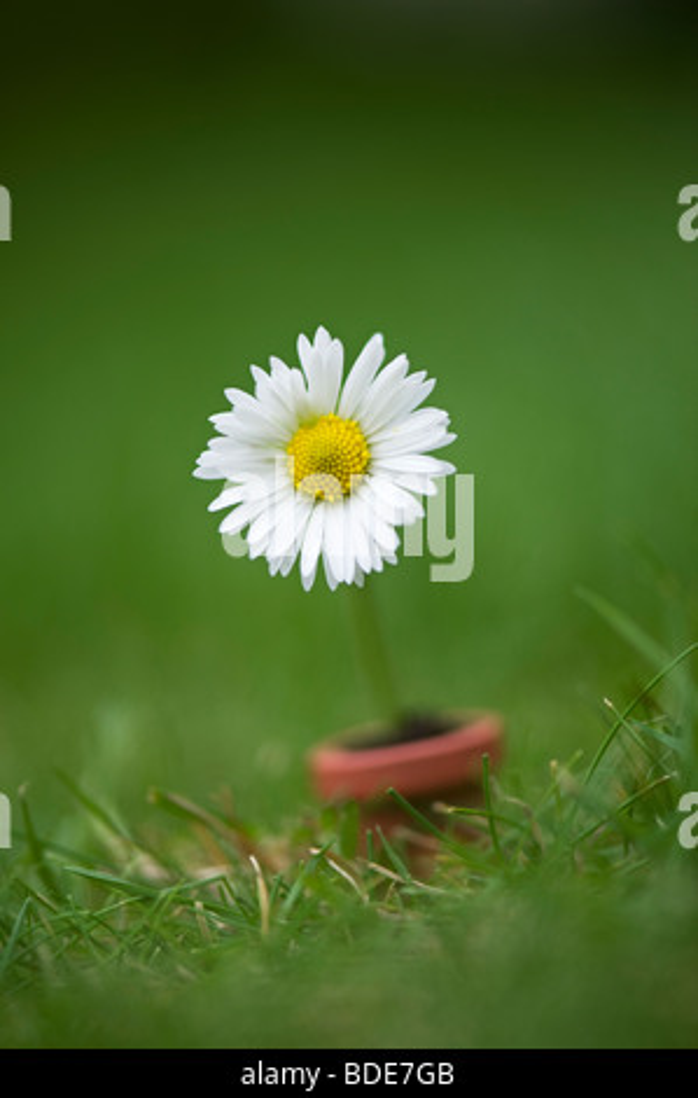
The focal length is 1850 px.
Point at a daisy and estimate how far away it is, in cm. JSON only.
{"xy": [327, 461], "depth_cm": 16.8}
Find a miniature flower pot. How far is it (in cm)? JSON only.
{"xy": [407, 765], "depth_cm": 19.4}
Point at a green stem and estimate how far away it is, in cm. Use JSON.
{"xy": [374, 652], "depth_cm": 20.0}
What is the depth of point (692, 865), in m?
0.157
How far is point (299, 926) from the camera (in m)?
0.170
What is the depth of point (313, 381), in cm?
16.7
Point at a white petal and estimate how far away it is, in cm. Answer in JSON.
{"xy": [360, 377], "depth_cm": 16.7}
